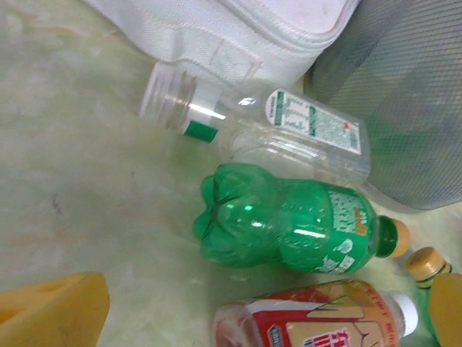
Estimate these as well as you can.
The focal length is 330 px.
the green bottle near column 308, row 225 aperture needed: 56 mm
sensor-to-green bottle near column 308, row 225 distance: 187 mm
